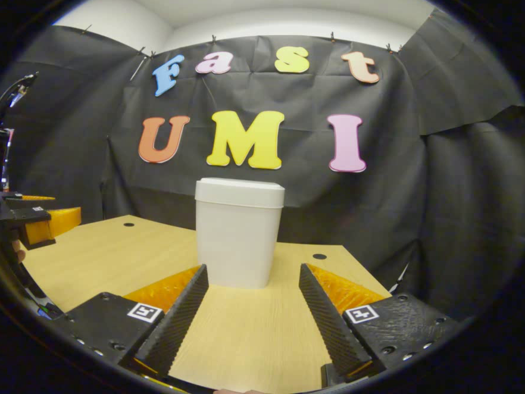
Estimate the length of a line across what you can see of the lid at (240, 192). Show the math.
True size ≈ 18.7 cm
Endpoints: (196, 189), (283, 196)
Size in pixels = √((283 − 196)² + (196 − 189)²) = 87 px
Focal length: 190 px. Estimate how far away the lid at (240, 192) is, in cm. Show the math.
Depth = focal length × true size / size in pixels = 190 × 18.7 / 87 = 40.8 cm
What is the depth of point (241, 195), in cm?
38.7
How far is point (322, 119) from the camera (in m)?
0.768
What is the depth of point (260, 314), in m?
0.310
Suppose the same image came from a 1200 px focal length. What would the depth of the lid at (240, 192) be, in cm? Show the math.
Depth = focal length × true size / size in pixels = 1200 × 18.7 / 87 = 257.9 cm
